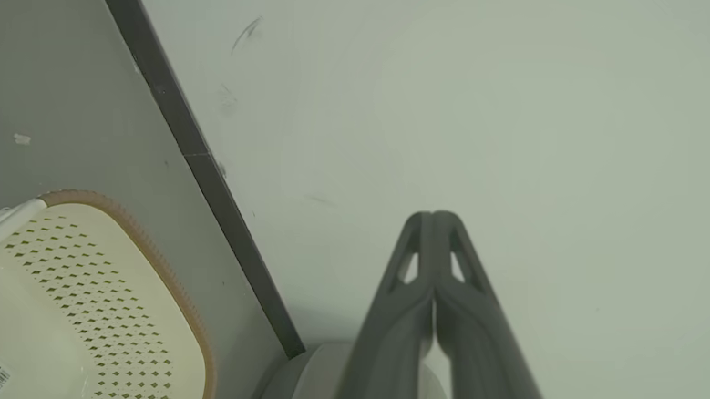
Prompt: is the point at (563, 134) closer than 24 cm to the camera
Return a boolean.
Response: False

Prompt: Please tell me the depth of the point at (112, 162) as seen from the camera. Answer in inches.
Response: 23.0 in.

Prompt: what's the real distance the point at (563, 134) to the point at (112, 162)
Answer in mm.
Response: That's roughly 550 mm.

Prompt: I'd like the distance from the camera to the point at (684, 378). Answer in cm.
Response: 69.6 cm from the camera.

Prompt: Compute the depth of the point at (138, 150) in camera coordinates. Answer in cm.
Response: The point at (138, 150) sits about 62.1 cm away.

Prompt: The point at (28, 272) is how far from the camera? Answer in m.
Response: 0.474 m, roughly.

